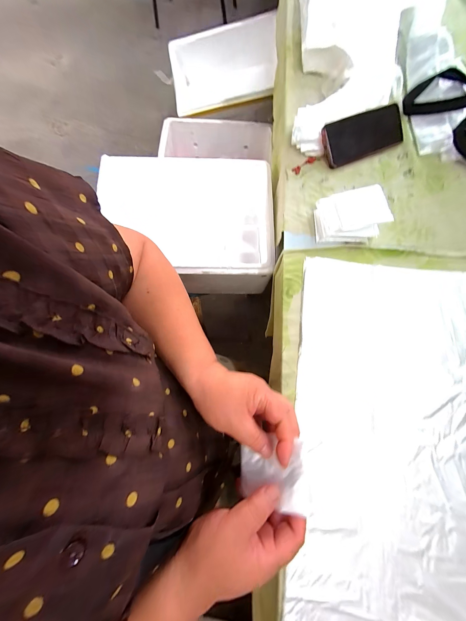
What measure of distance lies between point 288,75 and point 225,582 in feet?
2.96

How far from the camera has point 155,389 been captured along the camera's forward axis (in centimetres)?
21.3

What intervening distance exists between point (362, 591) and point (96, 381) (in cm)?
38.9

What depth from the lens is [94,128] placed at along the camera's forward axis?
1.43 metres

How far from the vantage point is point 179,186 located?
57.0 cm

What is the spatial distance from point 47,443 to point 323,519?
1.085 feet

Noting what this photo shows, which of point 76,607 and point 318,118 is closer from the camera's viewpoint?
point 76,607

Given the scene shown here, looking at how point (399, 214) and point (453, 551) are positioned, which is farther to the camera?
point (399, 214)

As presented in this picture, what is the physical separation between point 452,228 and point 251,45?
1426mm

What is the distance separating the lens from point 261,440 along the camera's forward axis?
0.25 m

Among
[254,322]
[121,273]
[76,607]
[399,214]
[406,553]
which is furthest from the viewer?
[254,322]

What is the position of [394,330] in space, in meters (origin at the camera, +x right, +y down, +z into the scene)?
(0.264, 0.033, 0.364)

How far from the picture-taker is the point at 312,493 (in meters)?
0.30

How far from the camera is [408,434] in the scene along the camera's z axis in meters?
0.31

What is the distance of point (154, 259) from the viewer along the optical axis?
0.31 m

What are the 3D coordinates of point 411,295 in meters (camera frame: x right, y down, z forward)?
(0.291, -0.025, 0.364)

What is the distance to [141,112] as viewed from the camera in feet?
4.37

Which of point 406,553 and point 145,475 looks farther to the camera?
point 406,553

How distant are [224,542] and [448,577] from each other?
29.4 centimetres

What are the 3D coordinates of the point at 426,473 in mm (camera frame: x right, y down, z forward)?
(257, 217, 296)

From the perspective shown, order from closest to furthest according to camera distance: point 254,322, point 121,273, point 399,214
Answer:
point 121,273
point 399,214
point 254,322

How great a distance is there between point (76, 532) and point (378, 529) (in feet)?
1.12

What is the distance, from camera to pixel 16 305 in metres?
0.13
